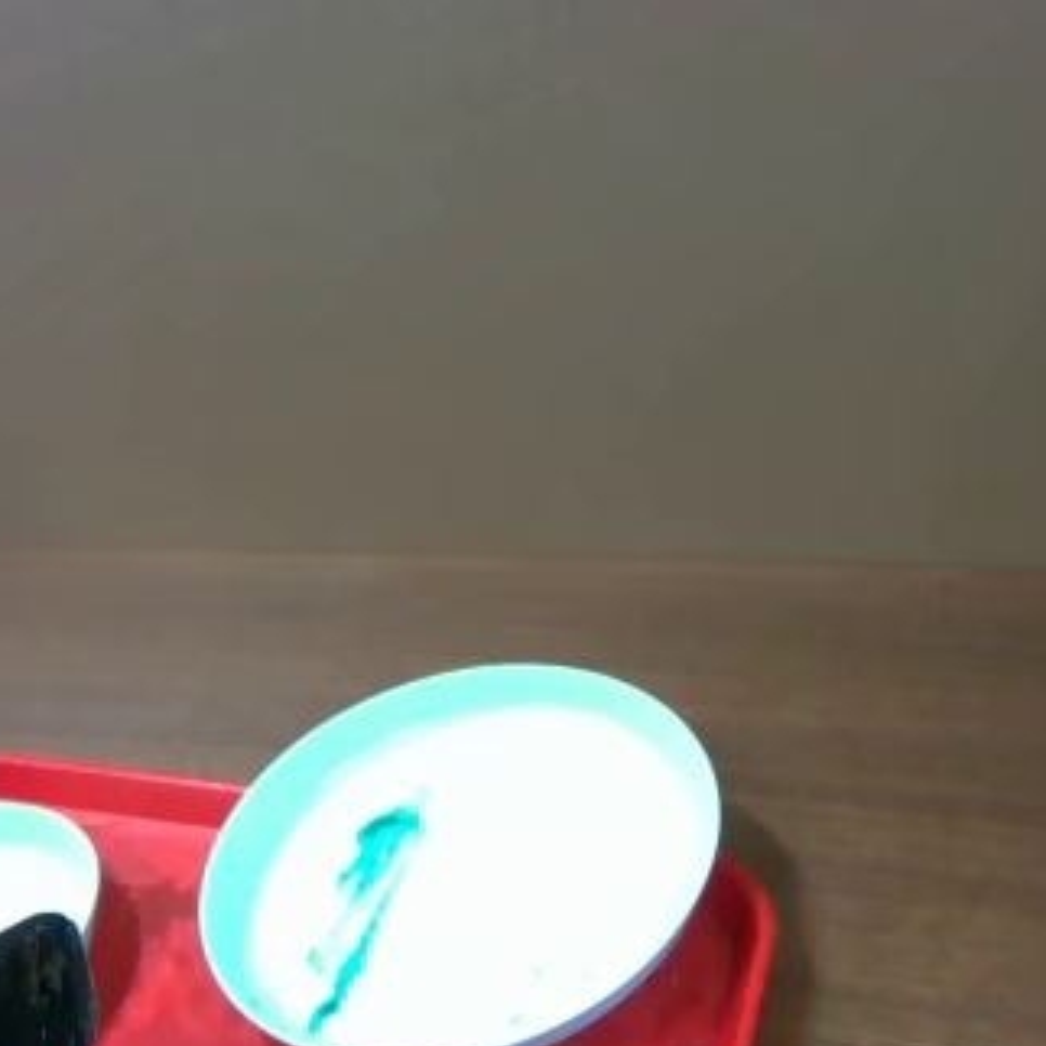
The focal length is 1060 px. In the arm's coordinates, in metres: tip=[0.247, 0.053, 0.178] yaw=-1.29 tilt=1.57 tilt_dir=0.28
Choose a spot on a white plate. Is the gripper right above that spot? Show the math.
White plate: pixel (511, 778)
Going straight down, the gripper lands: below the image
Gap right in the image ≈ -0.053 m
Gap up in the image ≈ 0.272 m
Image right, in the arm's axes = (cos(yaw), sin(yaw)) = (cos(-1.29), sin(-1.29)) = (0.277, -0.961)
Image up, in the arm's axes = (-sin(yaw), cos(yaw)) = (0.961, 0.277)
Move = gap right × image right + gap up × image up = -0.053 × (0.277, -0.961) + 0.272 × (0.961, 0.277) = (0.247, 0.126) m
New position = tip + move = (0.247, 0.053) + (0.247, 0.126) = (0.494, 0.179) m
Distance to move = √(0.247² + 0.126²) = 0.277 m
Lined up (within 0.02 m)? 0.277 ≥ 0.02, so no
